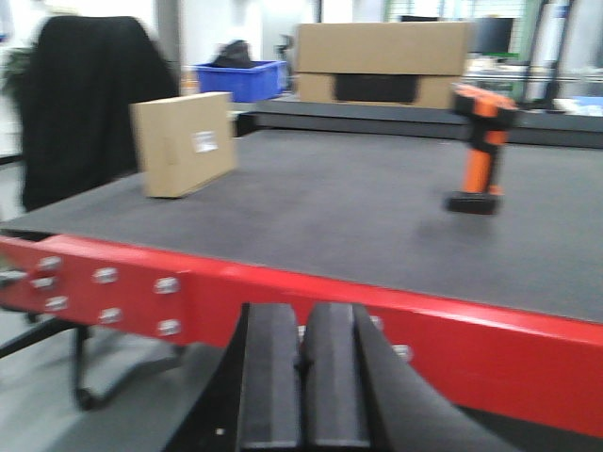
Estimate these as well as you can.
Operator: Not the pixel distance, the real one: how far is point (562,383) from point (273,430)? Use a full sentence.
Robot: In the real scene, point (562,383) and point (273,430) are separated by 40.5 cm, point to point.
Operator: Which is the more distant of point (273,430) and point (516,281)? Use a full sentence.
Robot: Of point (273,430) and point (516,281), the camera is farther from point (516,281).
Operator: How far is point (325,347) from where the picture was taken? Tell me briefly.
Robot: The camera's distance to point (325,347) comes out to 9.2 cm.
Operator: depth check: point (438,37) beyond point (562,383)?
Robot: Yep.
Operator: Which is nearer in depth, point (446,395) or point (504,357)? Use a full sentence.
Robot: Measured from the camera, the closer of point (446,395) and point (504,357) is point (446,395).
